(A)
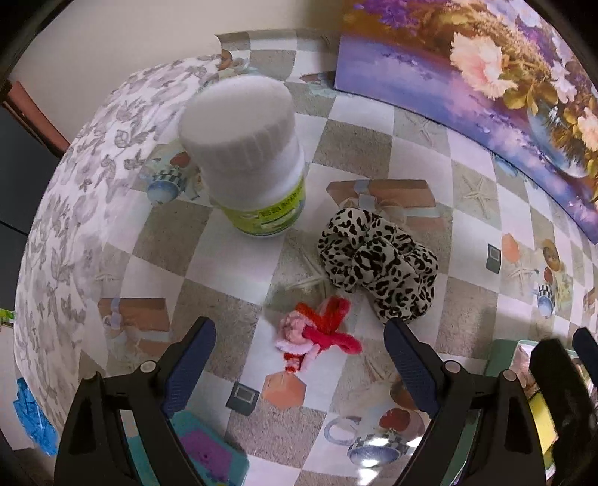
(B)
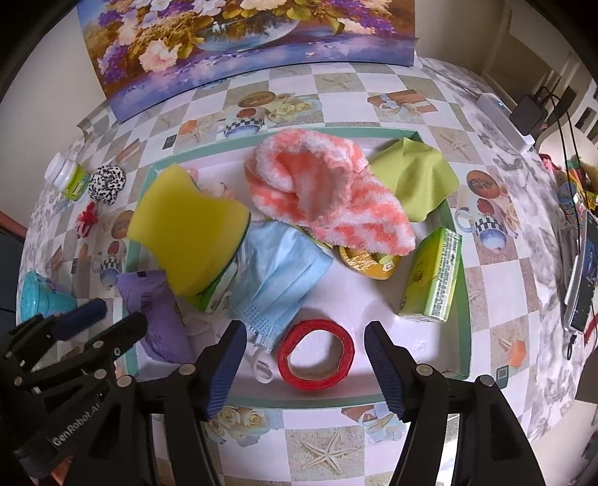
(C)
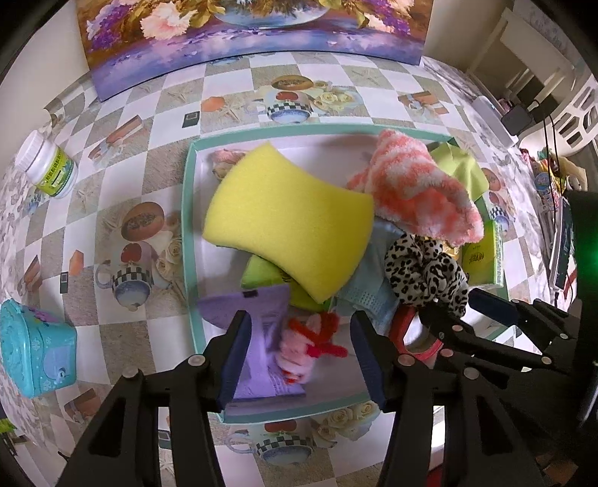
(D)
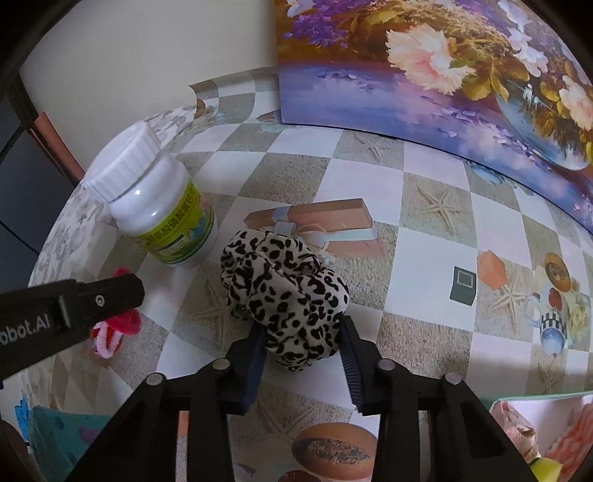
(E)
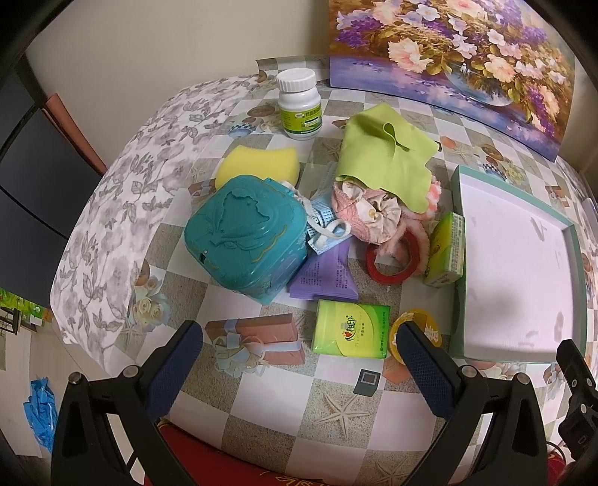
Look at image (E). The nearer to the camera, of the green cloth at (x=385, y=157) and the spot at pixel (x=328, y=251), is the green cloth at (x=385, y=157).
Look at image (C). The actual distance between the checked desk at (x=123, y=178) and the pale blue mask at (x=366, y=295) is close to twenty-eight centimetres.
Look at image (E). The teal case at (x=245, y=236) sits fourteen centimetres from the camera.
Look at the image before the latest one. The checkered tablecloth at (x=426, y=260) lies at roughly fourteen centimetres from the camera.
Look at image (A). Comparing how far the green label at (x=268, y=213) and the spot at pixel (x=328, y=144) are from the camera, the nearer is the green label at (x=268, y=213).
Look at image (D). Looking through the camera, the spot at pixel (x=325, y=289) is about eleven centimetres away.
